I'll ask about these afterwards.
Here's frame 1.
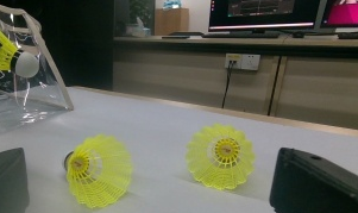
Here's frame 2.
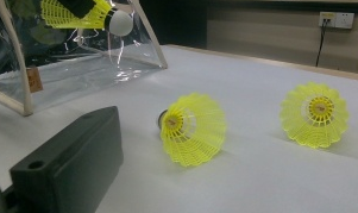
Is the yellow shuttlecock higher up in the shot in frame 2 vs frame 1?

yes

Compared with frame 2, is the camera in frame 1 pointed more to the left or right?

right

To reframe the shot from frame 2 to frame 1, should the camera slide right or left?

right

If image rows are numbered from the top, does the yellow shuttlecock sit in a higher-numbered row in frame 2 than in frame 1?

no

